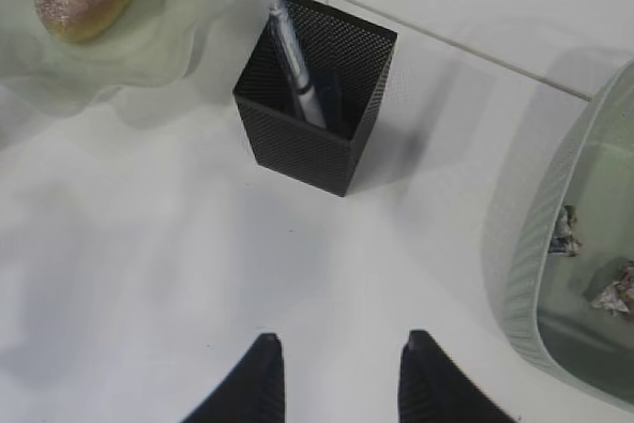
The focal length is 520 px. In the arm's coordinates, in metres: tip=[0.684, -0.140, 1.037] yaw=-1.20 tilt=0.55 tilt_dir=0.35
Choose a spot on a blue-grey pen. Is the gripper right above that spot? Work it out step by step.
Blue-grey pen: pixel (307, 99)
Spot straight below the gripper: (329, 316)
Offset right in the image ≈ -0.014 m
Offset up in the image ≈ 0.135 m
Image right, in the arm's axes = (cos(yaw), sin(yaw)) = (cos(-1.20), sin(-1.20)) = (0.362, -0.932)
Image up, in the arm's axes = (-sin(yaw), cos(yaw)) = (0.932, 0.362)
Move = offset right × image right + offset up × image up = -0.014 × (0.362, -0.932) + 0.135 × (0.932, 0.362) = (0.121, 0.062) m
New position = tip + move = (0.684, -0.140) + (0.121, 0.062) = (0.805, -0.078) m
Length of the move = √(0.121² + 0.062²) = 0.136 m
Lined up (within 0.02 m)? 0.136 ≥ 0.02, so no
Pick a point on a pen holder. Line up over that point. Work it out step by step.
Pen holder: pixel (341, 43)
Spot straight below the gripper: (329, 316)
Offset right in the image ≈ 0.007 m
Offset up in the image ≈ 0.169 m
Image right, in the arm's axes = (cos(yaw), sin(yaw)) = (cos(-1.20), sin(-1.20)) = (0.362, -0.932)
Image up, in the arm's axes = (-sin(yaw), cos(yaw)) = (0.932, 0.362)
Move = offset right × image right + offset up × image up = 0.007 × (0.362, -0.932) + 0.169 × (0.932, 0.362) = (0.160, 0.055) m
New position = tip + move = (0.684, -0.140) + (0.160, 0.055) = (0.844, -0.085) m
Length of the move = √(0.160² + 0.055²) = 0.169 m
Lined up already (within 0.02 m)? 0.169 ≥ 0.02, so no
